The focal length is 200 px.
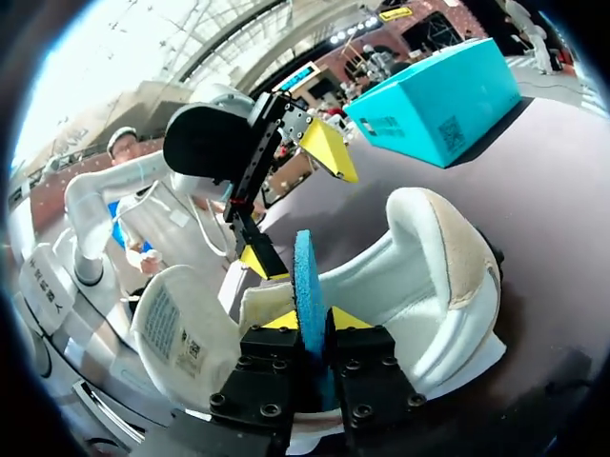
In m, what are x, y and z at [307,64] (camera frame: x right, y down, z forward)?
(-0.371, -5.735, 4.960)

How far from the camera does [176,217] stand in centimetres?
80.5

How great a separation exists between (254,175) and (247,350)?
151mm

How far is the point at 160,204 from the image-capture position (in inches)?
29.74

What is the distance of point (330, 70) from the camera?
5060 millimetres

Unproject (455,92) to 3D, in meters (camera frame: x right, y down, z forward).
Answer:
(0.195, -0.202, 0.181)

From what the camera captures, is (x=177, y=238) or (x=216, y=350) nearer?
(x=216, y=350)

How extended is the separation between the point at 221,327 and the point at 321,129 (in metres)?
0.127

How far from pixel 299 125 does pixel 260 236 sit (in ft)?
0.321

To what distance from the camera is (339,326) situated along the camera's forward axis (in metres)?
0.089

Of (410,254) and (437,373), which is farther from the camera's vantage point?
(410,254)

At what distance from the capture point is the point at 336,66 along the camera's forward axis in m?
4.936

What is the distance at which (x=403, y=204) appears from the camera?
2.83 inches

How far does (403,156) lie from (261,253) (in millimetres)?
348

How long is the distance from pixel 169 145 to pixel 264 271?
0.445ft

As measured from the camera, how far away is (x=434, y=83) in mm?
177

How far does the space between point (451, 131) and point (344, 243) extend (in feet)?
0.776

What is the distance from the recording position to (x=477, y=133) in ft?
0.690

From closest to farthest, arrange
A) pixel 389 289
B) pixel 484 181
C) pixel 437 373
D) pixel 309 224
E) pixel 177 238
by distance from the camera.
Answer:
pixel 437 373 → pixel 389 289 → pixel 484 181 → pixel 309 224 → pixel 177 238

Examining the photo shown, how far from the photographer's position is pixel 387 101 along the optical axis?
0.246 metres

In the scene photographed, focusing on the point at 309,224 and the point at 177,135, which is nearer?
the point at 177,135

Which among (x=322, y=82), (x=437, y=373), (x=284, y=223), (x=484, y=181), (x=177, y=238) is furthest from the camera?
(x=322, y=82)

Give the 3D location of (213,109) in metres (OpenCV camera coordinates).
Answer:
(-0.087, -0.104, 0.125)
